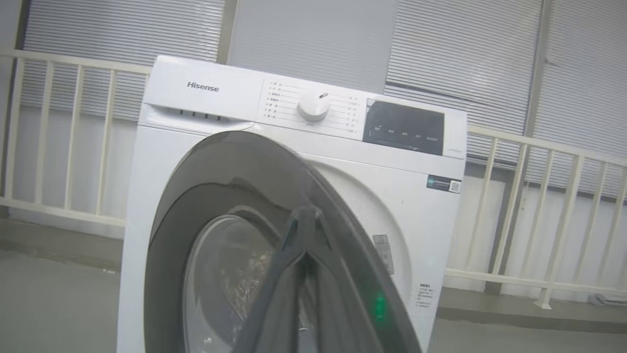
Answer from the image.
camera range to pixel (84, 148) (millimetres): 1003
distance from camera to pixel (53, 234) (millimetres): 1075
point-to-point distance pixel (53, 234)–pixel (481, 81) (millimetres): 2165
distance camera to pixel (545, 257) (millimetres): 1247
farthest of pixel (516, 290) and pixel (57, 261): pixel (516, 290)
